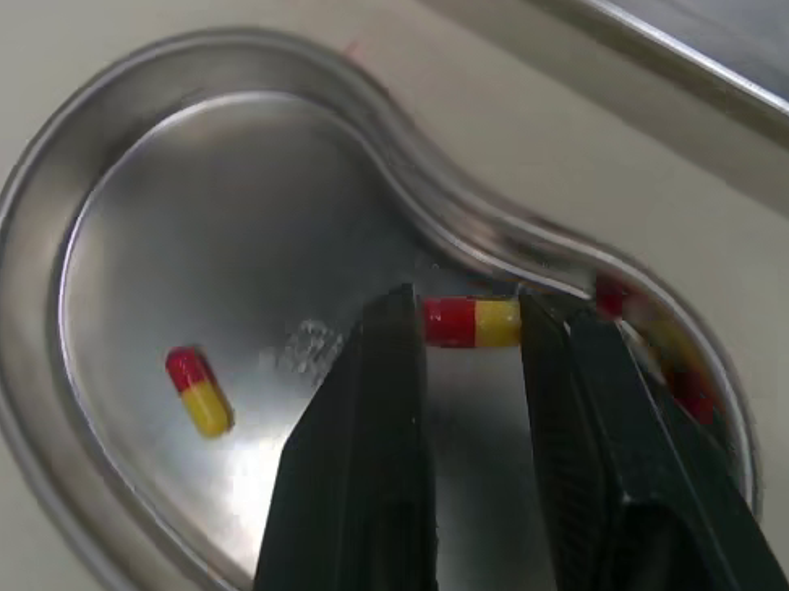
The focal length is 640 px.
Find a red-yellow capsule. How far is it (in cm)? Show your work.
Pixel: (208, 408)
Edges: (178, 348), (220, 434)
Size in the image = sqrt((220 - 178)^2 + (434 - 348)^2) = 96 px
Real size ≈ 2.3 cm
Depth = focal length * real size / size in the image = 640 * 2.3 / 96 = 15.3 cm
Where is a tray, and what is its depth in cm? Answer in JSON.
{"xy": [229, 190], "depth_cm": 16.7}
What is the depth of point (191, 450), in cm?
15.3
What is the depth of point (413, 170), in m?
0.149
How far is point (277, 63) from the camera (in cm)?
15.9
